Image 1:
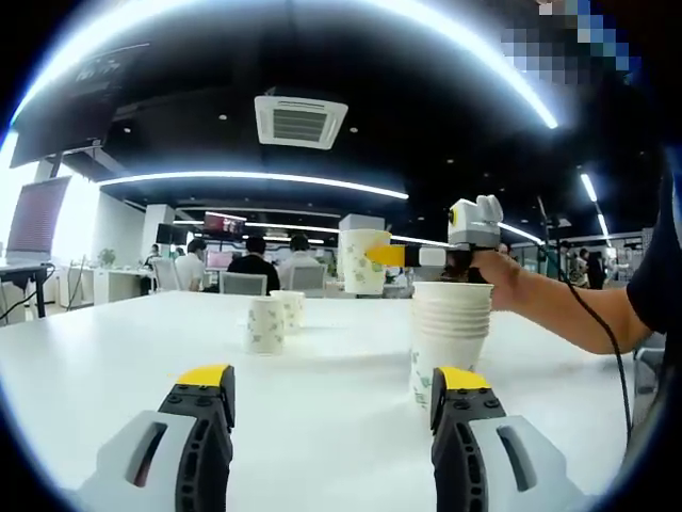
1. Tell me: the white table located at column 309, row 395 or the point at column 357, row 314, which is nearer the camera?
the white table located at column 309, row 395
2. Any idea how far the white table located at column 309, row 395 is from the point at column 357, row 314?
1.6 ft
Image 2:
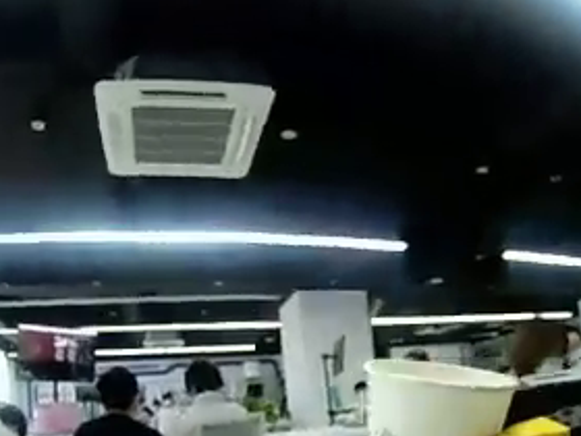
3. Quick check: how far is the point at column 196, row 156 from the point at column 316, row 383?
11.0 ft
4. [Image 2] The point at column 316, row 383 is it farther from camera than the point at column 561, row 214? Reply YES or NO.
YES
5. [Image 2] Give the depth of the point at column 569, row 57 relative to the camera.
6.6 ft
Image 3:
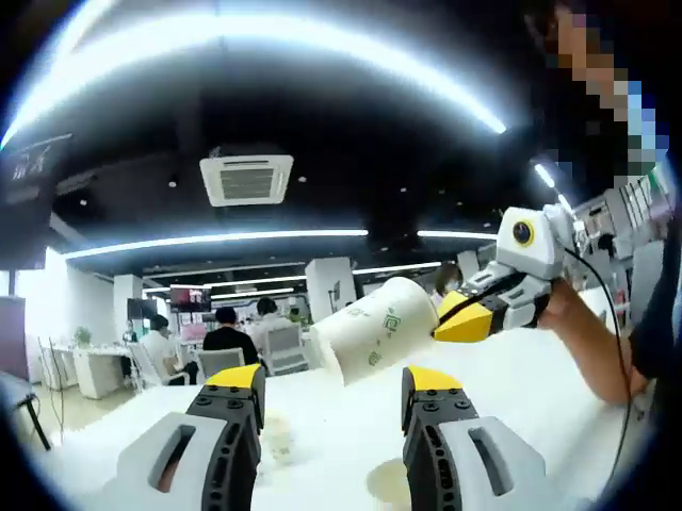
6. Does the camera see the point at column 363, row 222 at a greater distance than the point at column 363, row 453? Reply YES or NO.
YES
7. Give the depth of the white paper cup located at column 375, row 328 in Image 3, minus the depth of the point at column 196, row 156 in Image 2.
-8.6 ft
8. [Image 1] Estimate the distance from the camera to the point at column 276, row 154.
10.3 ft
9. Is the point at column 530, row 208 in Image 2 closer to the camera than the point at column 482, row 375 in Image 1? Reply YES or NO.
NO
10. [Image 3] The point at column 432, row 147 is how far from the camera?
7.3 ft
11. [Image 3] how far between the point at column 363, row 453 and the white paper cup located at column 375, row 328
1.1 ft
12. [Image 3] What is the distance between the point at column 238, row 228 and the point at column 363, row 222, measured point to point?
7.4 ft
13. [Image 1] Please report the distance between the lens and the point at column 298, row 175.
12.5 ft
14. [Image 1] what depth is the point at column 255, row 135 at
8.4 ft
